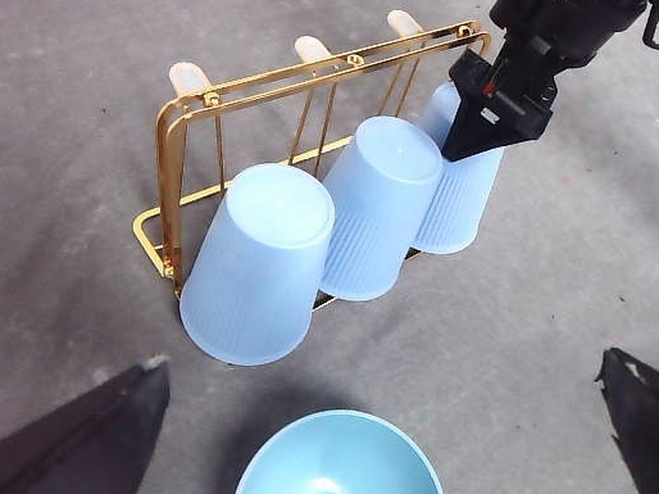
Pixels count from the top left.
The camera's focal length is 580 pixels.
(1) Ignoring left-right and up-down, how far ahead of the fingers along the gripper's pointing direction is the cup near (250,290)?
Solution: About 17 cm.
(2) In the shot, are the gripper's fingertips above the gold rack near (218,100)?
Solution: No.
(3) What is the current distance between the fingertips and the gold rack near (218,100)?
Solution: About 21 cm.
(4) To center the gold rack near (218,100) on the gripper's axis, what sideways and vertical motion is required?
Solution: Left 9 cm; up 3 cm.
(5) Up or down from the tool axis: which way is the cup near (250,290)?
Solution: Down.
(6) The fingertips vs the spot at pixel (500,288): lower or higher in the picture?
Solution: Lower.
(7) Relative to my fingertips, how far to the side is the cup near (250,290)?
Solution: Left 7 cm.
